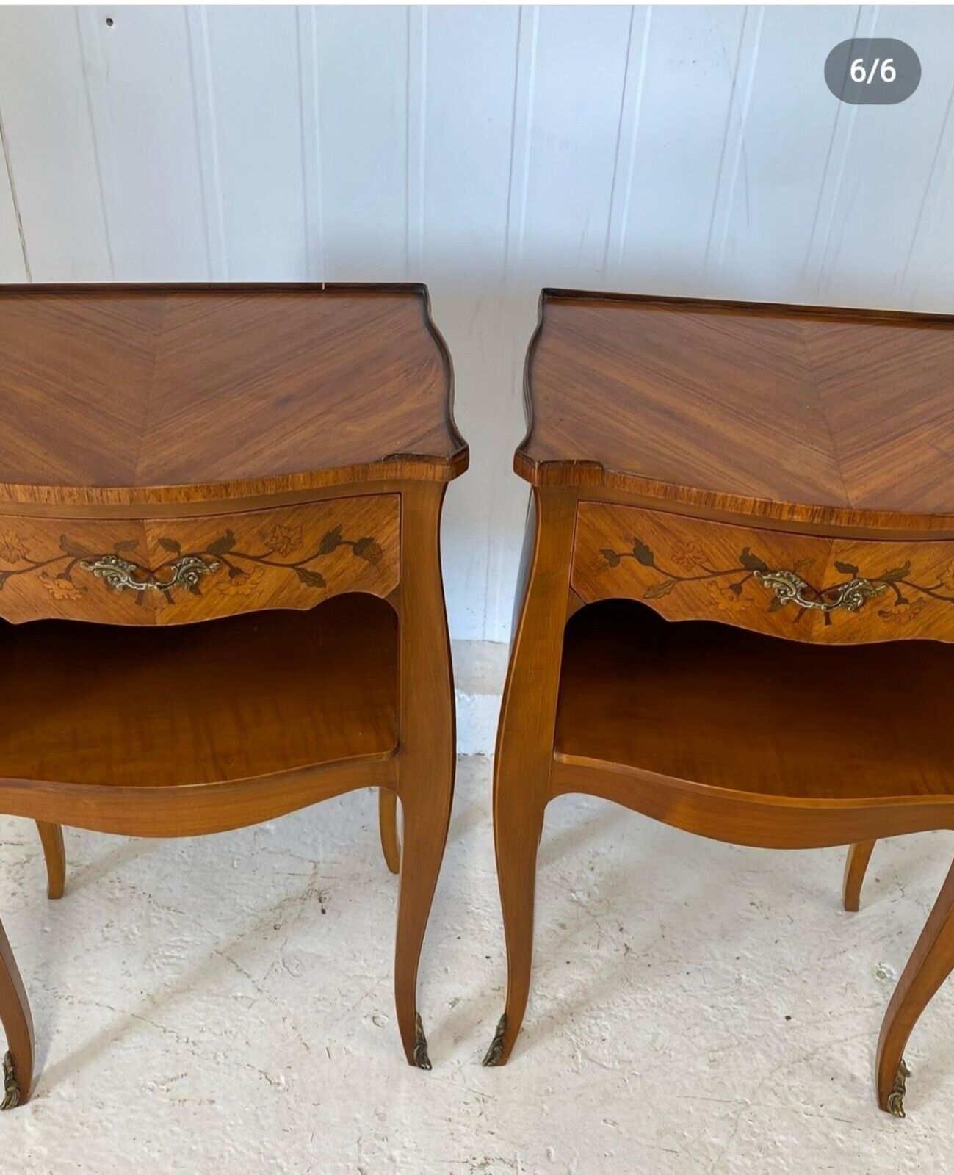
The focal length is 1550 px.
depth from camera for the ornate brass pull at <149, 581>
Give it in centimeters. around 125.9 centimeters
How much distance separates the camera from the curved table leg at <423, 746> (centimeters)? around 140.0 centimeters
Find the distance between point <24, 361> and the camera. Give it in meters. around 1.396 meters
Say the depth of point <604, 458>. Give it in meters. around 1.263 meters
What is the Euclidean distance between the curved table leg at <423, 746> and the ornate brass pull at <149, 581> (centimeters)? around 30.0 centimeters
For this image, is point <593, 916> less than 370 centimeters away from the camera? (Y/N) Y
